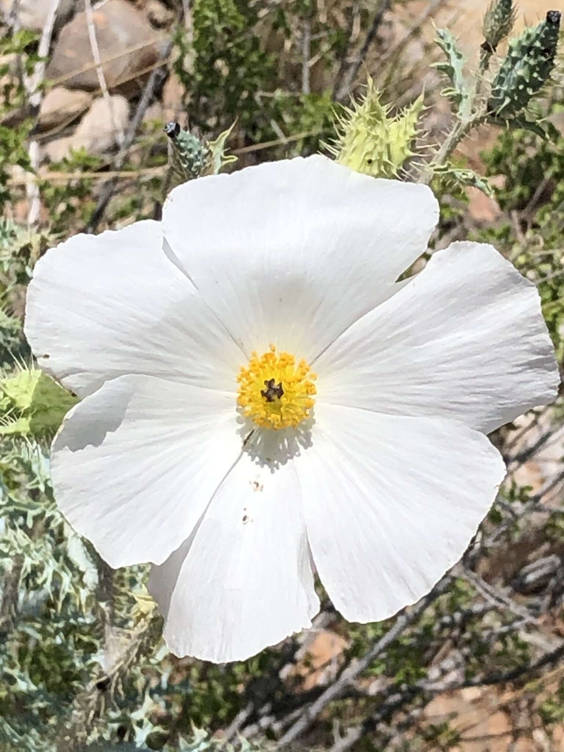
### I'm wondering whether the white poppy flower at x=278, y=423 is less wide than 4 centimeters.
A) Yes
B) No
B

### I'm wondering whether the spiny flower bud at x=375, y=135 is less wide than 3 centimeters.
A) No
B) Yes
B

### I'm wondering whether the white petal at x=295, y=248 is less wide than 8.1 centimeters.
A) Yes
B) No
A

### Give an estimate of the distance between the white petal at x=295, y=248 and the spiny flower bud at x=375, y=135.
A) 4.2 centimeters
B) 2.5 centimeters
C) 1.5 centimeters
B

